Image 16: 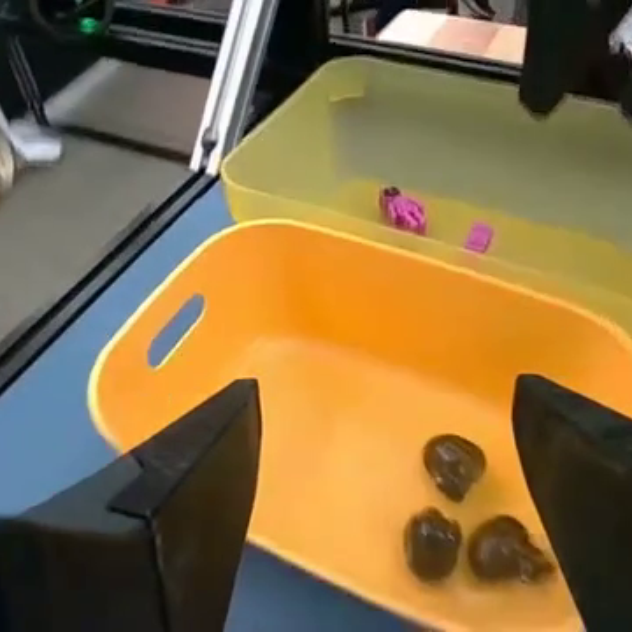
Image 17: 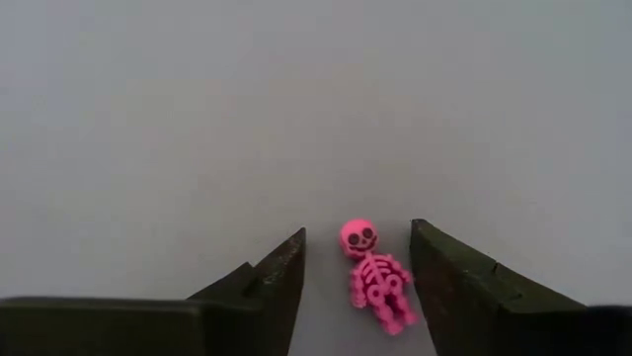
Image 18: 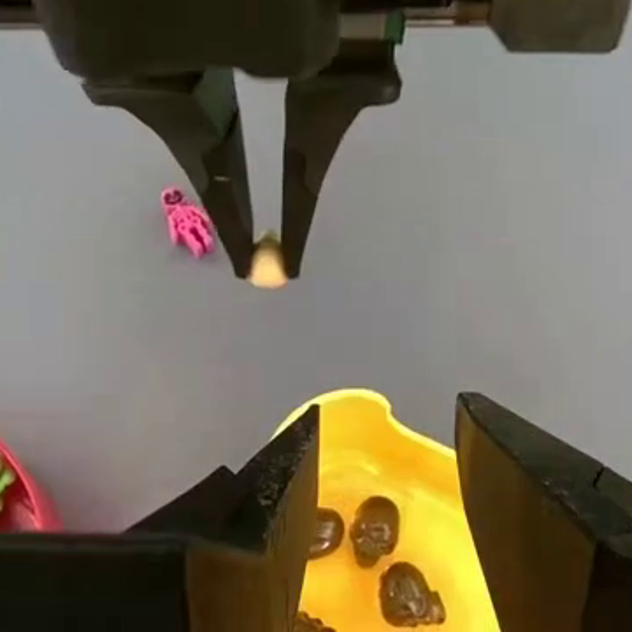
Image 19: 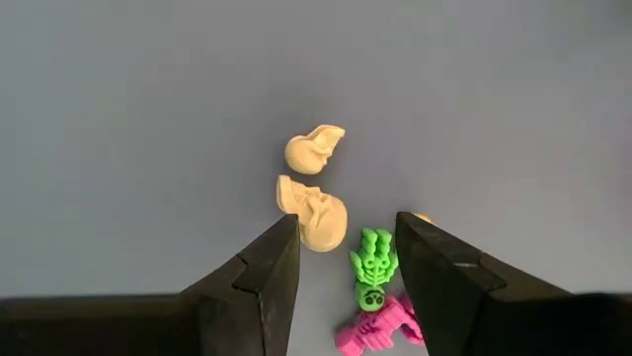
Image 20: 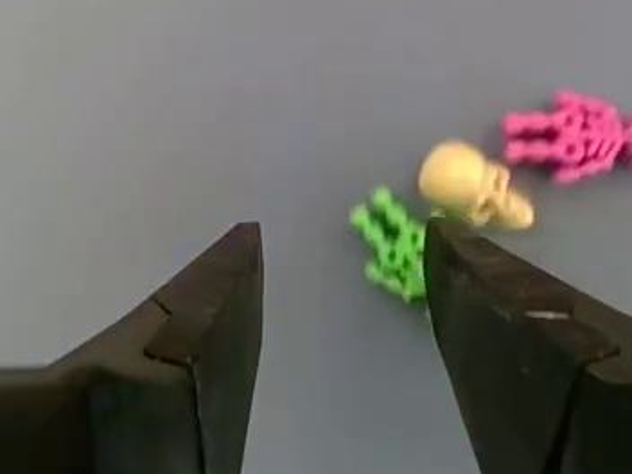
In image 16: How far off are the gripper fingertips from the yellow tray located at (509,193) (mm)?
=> 234 millimetres
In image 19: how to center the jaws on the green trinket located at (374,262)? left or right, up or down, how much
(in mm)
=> Right: 16 millimetres, down: 25 millimetres
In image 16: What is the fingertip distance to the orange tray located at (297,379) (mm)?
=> 128 millimetres
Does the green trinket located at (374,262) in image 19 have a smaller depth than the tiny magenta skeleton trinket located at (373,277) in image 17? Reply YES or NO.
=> NO
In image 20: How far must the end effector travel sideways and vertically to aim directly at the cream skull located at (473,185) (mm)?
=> Right: 29 millimetres, up: 8 millimetres
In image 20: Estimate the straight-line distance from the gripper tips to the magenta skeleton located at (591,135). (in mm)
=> 63 millimetres
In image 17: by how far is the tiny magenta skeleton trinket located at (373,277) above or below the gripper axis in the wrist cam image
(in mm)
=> Down: 6 millimetres
